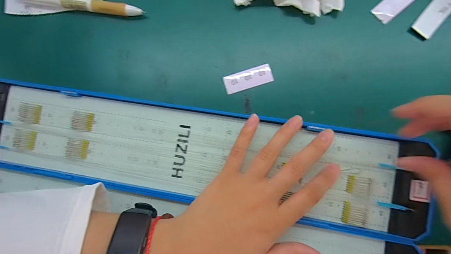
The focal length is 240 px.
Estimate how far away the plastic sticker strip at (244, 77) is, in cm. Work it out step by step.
Edges: (224, 86), (271, 71)
Physical span ≈ 4.9 cm
Span in pixels = √((271 − 224)² + (86 − 71)²) = 49 px
Distance = focal length × physical span / span in pixels = 240 × 4.9 / 49 = 24.0 cm
